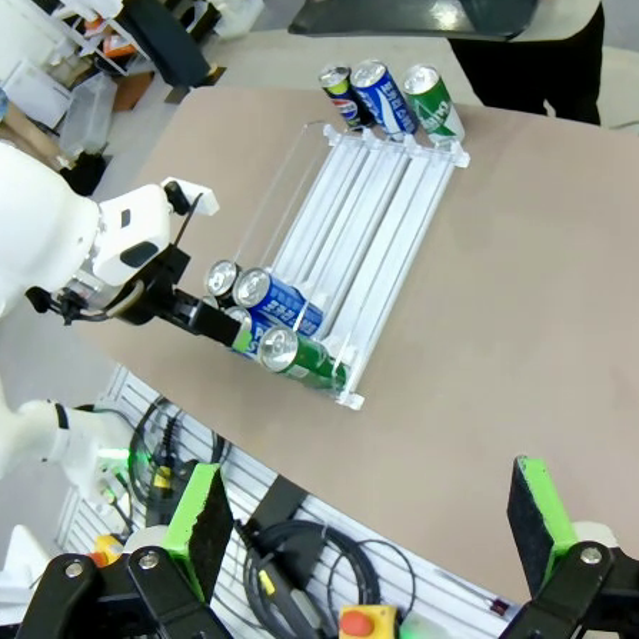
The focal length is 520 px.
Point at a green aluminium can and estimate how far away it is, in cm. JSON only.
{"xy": [289, 353], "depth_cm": 54.7}
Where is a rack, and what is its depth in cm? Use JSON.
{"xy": [349, 223], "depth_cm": 74.4}
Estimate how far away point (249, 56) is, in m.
2.54
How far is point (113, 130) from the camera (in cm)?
283.0
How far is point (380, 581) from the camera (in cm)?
70.4
